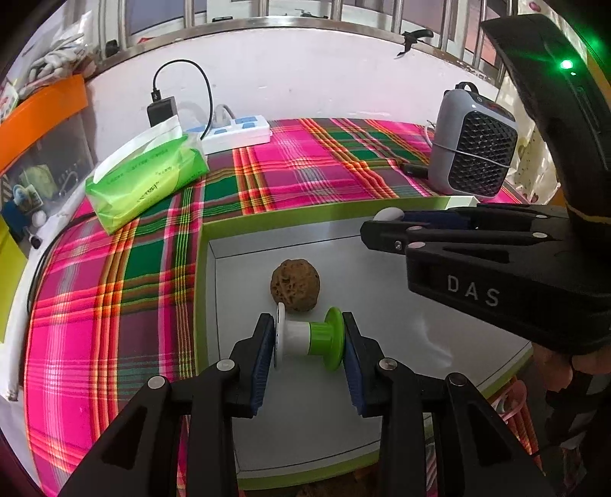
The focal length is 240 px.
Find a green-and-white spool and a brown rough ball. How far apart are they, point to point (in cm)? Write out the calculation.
Green-and-white spool: at (296, 337), depth ≈ 10.6 cm
Brown rough ball: at (296, 280), depth ≈ 12.6 cm
Gap in the image plane ≈ 2.5 cm
Depth gap = 12.6 − 10.6 = 2.0 cm
Total distance = √(gap in the image plane² + depth gap²) = √(2.5² + 2.0²) = 3.2 cm
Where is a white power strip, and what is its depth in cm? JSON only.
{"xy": [244, 132], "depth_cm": 28.5}
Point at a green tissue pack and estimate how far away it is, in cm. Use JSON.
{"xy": [143, 180], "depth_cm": 19.1}
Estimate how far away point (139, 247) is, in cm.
17.2
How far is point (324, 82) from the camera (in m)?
0.368
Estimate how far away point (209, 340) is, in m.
0.110
